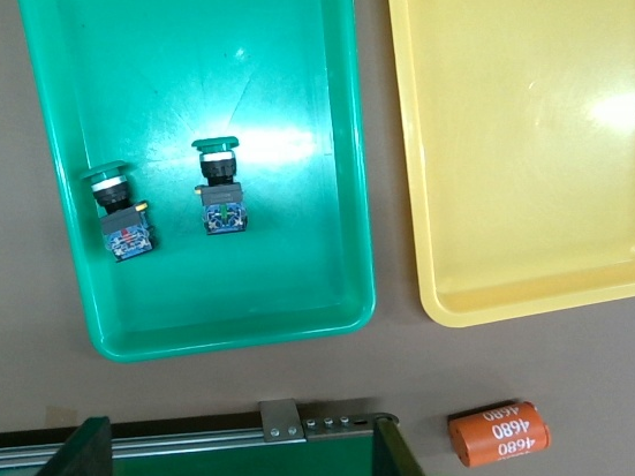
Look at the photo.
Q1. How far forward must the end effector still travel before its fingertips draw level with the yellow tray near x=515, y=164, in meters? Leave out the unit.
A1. 0.252

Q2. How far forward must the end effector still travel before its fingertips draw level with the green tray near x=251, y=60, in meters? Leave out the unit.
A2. 0.234

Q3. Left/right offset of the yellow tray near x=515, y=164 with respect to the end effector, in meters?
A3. right by 0.230

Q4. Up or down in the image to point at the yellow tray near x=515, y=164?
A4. up

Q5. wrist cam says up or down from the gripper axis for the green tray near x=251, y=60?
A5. up

